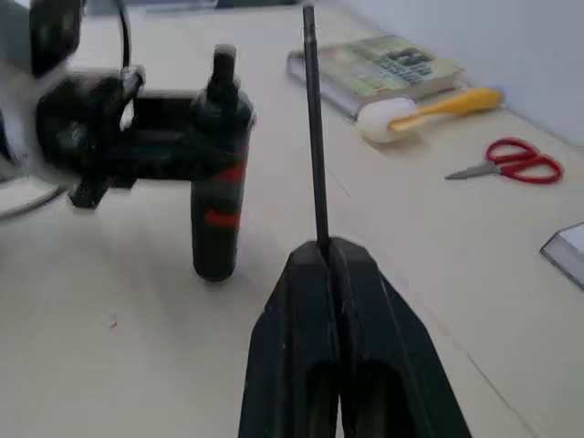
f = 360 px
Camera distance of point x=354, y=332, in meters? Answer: 0.062 meters.
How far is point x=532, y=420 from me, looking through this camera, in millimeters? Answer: 243 millimeters.
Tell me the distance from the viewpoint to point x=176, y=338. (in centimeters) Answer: 25.8 centimeters.
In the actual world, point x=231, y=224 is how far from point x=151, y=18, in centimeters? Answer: 63.3 centimeters.
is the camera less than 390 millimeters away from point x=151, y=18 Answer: No.
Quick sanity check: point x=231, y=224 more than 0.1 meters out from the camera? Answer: Yes.
